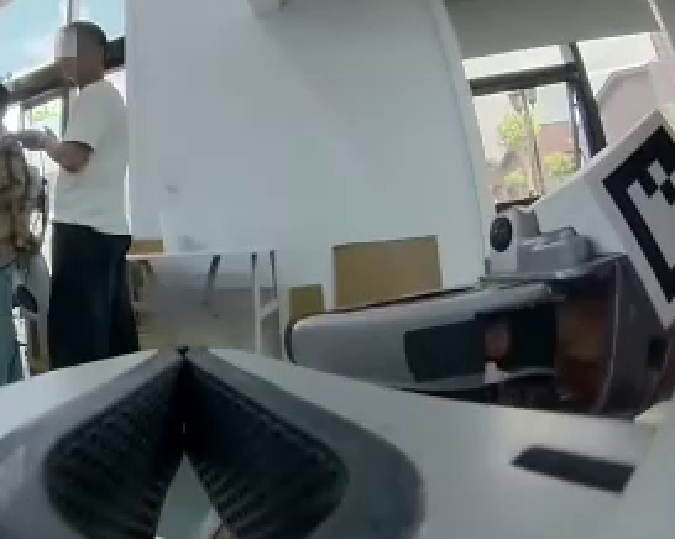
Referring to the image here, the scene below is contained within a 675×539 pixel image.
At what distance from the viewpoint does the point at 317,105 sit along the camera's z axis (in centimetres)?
222.7

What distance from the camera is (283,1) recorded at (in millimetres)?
2112

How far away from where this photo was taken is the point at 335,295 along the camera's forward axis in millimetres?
2343

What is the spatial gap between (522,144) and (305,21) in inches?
63.96

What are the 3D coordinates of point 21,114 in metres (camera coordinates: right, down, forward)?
(-3.160, -1.491, 2.641)

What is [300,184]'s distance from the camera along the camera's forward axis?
2.29 meters

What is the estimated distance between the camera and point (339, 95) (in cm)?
221.7

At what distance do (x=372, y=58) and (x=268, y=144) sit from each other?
85.5 cm

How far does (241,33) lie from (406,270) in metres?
1.87

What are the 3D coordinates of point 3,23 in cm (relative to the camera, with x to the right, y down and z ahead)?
(-376.5, -284.4, 252.2)

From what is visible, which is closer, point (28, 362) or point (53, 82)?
point (28, 362)

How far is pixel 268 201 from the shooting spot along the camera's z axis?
2.31 m

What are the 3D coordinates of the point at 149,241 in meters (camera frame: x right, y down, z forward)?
(-1.081, -0.133, 2.024)

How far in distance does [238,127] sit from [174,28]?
0.98 metres

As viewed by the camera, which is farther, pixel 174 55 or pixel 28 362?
pixel 174 55

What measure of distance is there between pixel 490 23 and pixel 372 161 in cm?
127.8

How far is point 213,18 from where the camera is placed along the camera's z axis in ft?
7.08

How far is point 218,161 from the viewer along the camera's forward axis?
2292 mm

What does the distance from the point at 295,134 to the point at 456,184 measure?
99.3 centimetres

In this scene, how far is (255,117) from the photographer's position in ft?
7.38

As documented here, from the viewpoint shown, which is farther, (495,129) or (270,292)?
(495,129)
